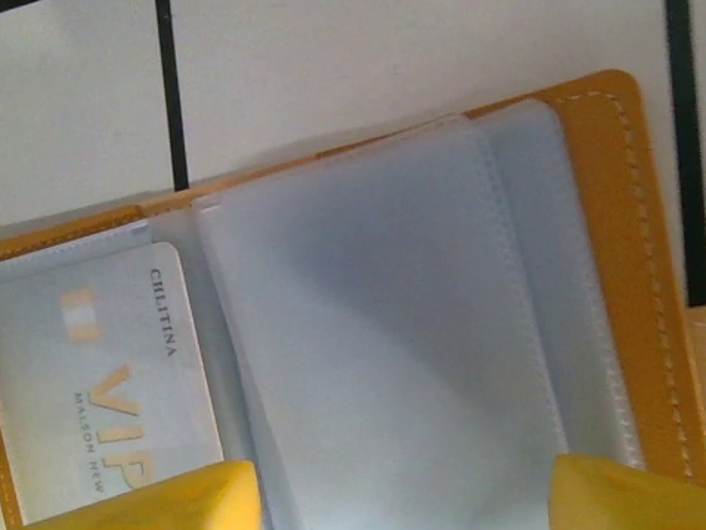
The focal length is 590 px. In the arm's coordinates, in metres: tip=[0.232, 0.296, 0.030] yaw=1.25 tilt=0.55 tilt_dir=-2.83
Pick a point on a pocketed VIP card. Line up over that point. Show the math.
Pocketed VIP card: at (95, 387)
Where the gripper would land: (423, 464)
Error right in the image ≈ -0.075 m
Error up in the image ≈ 0.010 m
Image right, in the arm's axes = (cos(yaw), sin(yaw)) = (cos(1.25), sin(1.25)) = (0.315, 0.949)
Image up, in the arm's axes = (-sin(yaw), cos(yaw)) = (-0.949, 0.315)
Move = error right × image right + error up × image up = -0.075 × (0.315, 0.949) + 0.010 × (-0.949, 0.315) = (-0.033, -0.068) m
Goal = tip + move = (0.232, 0.296) + (-0.033, -0.068) = (0.199, 0.228) m
Distance to move = √((-0.033)² + (-0.068)²) = 0.076 m
Lined up before the move (within 0.02 m)? 0.076 ≥ 0.02, so no
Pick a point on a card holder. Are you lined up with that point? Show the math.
Card holder: at (638, 247)
Where the gripper would land: (423, 464)
Error right in the image ≈ 0.036 m
Error up in the image ≈ 0.038 m
Image right, in the arm's axes = (cos(yaw), sin(yaw)) = (cos(1.25), sin(1.25)) = (0.315, 0.949)
Image up, in the arm's axes = (-sin(yaw), cos(yaw)) = (-0.949, 0.315)
Move = error right × image right + error up × image up = 0.036 × (0.315, 0.949) + 0.038 × (-0.949, 0.315) = (-0.025, 0.046) m
Goal = tip + move = (0.232, 0.296) + (-0.025, 0.046) = (0.207, 0.342) m
Distance to move = √((-0.025)² + 0.046²) = 0.052 m
Lined up (within 0.02 m)? 0.052 ≥ 0.02, so no
